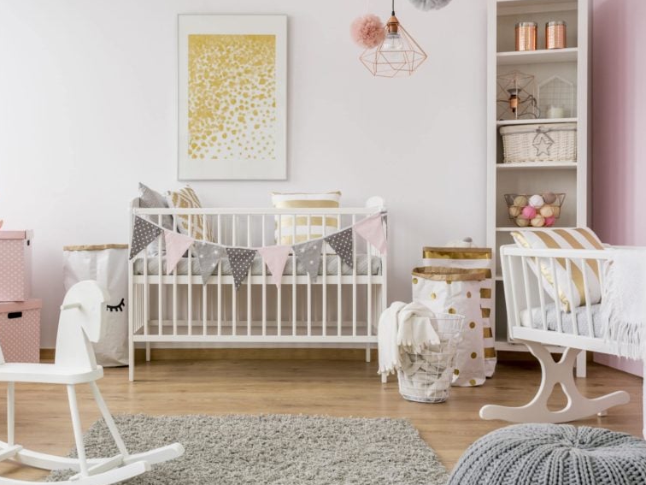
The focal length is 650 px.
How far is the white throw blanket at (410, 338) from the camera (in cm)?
238.7
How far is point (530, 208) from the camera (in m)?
3.027
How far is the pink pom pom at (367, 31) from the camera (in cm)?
264.8
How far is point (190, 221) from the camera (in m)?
3.049
